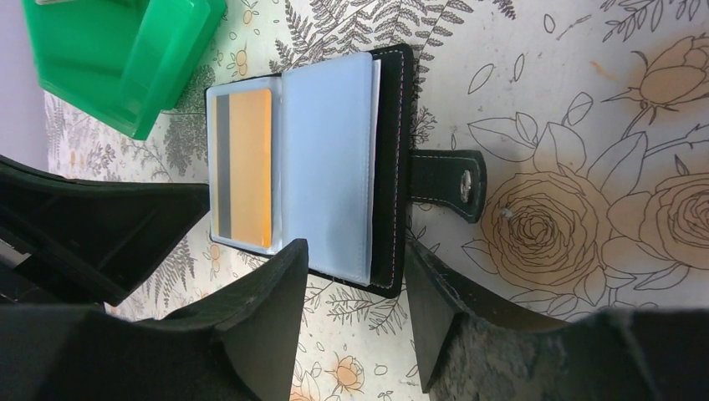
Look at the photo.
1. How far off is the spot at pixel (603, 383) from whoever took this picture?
3.5 centimetres or so.
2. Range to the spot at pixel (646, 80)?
Somewhere near 10.1 centimetres.
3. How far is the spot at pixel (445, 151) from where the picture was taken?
13.9 centimetres or so.
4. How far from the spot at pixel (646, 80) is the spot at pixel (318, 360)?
Roughly 18.3 centimetres in a straight line.
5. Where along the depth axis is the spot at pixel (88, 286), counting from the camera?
About 18.7 centimetres from the camera.
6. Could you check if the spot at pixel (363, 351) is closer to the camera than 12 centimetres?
nope
